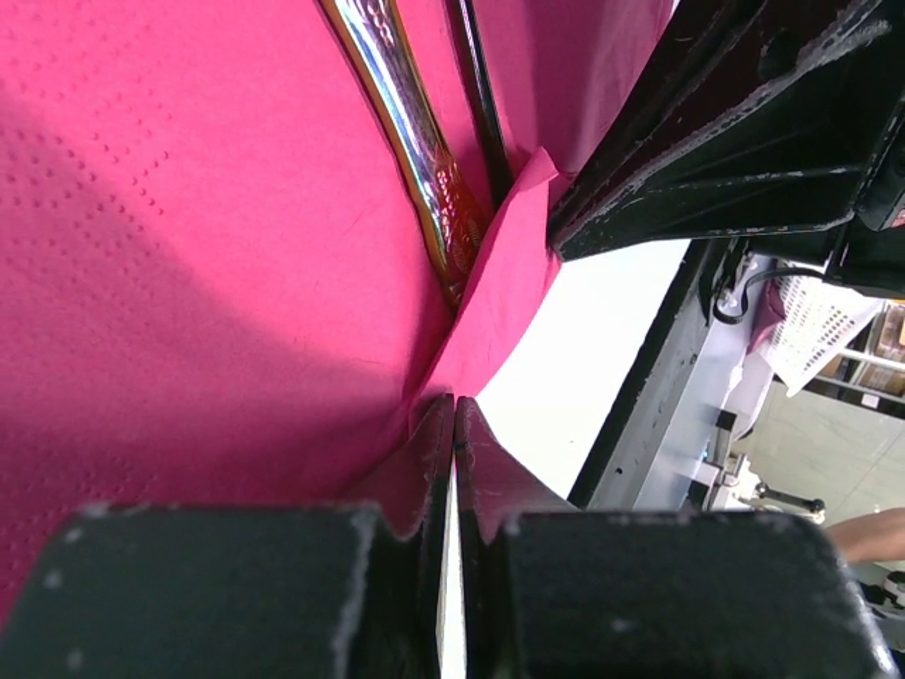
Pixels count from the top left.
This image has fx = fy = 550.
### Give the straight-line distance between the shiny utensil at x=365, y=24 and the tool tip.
93 millimetres

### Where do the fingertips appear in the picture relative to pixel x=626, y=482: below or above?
above

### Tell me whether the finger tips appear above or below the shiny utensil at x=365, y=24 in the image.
below

